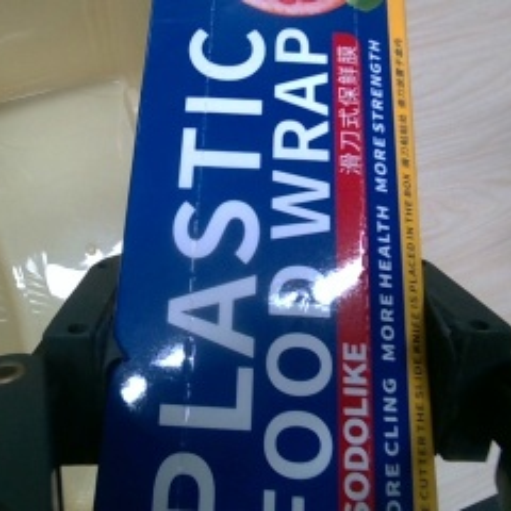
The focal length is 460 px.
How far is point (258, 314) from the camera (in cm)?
8.1
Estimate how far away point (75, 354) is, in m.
0.074
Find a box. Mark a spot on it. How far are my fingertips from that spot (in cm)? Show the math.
Where the fingertips would meet: pixel (252, 286), depth ≈ 11.4 cm
Box: pixel (267, 409), depth ≈ 7.6 cm
Ahead = object depth - fingertip depth = 7.6 - 11.4 = -3.8 cm
Right of the fingertips ≈ -0.1 cm
Down from the fingertips ≈ 1.8 cm
Straight-line distance = sqrt(ahead^2 + right^2 + down^2) = sqrt((-3.8)^2 + (-0.1)^2 + 1.8^2) = 4.2 cm
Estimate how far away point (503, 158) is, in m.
0.440
